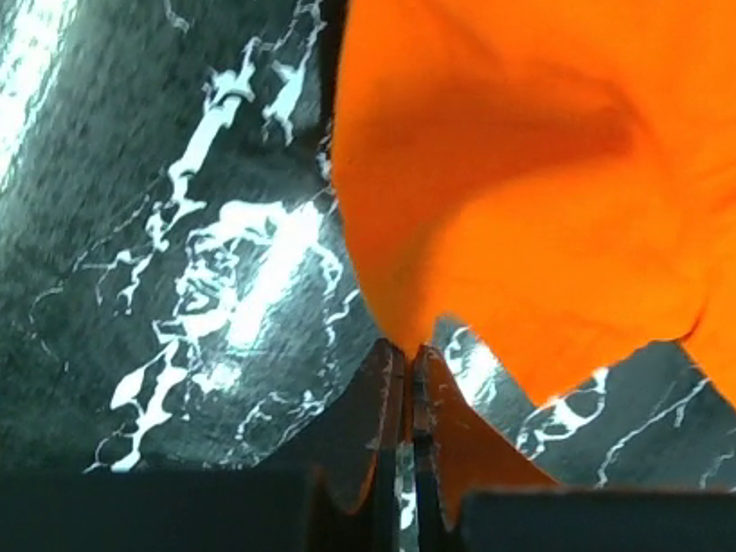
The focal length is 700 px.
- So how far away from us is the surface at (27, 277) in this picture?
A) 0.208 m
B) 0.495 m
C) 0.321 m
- A
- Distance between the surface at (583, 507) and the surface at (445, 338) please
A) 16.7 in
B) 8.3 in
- B
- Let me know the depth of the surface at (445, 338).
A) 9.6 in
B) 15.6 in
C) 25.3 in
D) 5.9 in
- A
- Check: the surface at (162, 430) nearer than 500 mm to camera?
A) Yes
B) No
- A
